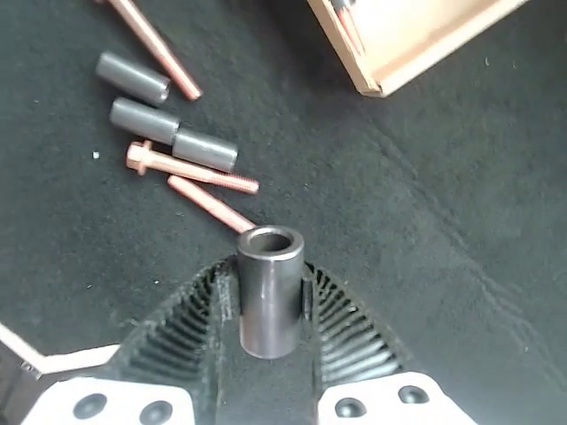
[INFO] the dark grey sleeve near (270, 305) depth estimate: 12 centimeters
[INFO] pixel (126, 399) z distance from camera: 7 centimeters
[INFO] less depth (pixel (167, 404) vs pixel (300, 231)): Pixel (167, 404)
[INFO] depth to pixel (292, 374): 29 centimeters
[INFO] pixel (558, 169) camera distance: 27 centimeters
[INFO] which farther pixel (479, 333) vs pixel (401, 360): Pixel (479, 333)
